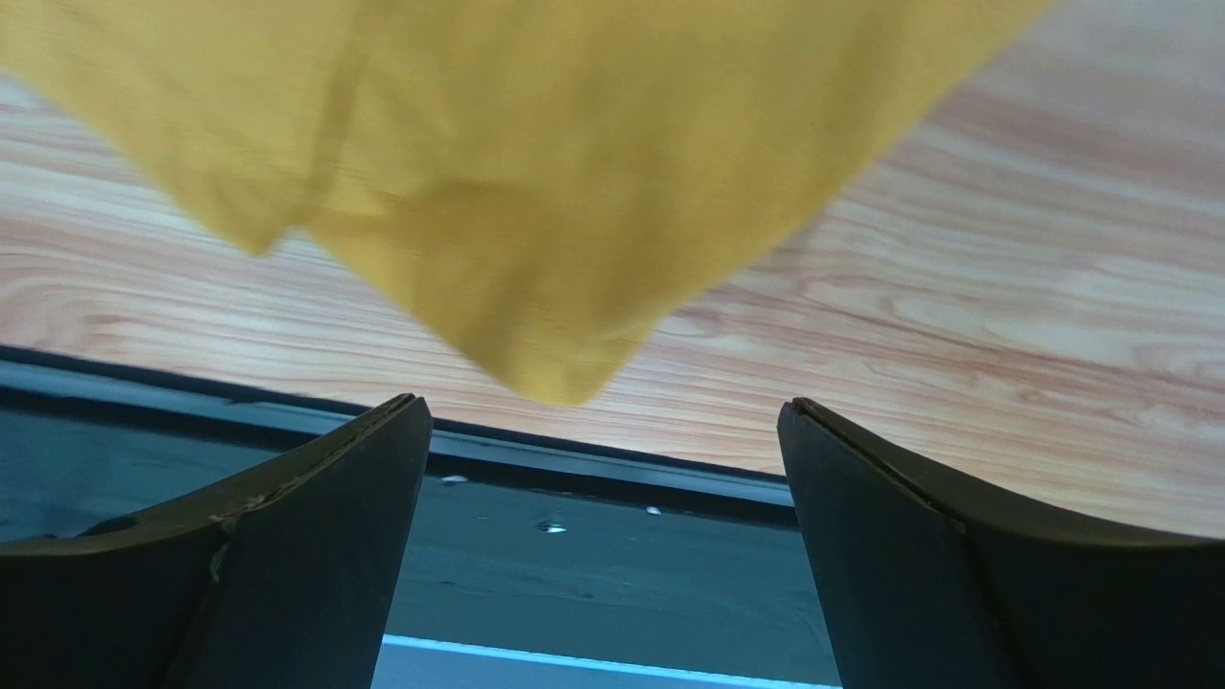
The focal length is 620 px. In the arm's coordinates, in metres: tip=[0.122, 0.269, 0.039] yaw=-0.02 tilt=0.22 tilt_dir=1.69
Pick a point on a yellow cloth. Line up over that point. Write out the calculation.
Yellow cloth: pixel (546, 156)
Going straight down, the gripper lands at: (605, 355)
Offset right in the image ~ -0.012 m
Offset up in the image ~ 0.055 m
Image right, in the arm's axes = (cos(yaw), sin(yaw)) = (cos(-0.02), sin(-0.02)) = (1.000, -0.020)
Image up, in the arm's axes = (-sin(yaw), cos(yaw)) = (0.020, 1.000)
Move = offset right * image right + offset up * image up = -0.012 * (1.000, -0.020) + 0.055 * (0.020, 1.000) = (-0.011, 0.055) m
Target = tip + move = (0.122, 0.269) + (-0.011, 0.055) = (0.111, 0.324) m
Length of the move = sqrt((-0.011)**2 + 0.055**2) = 0.056 m
Lined up before the move (within 0.02 m)? 0.056 >= 0.02, so no
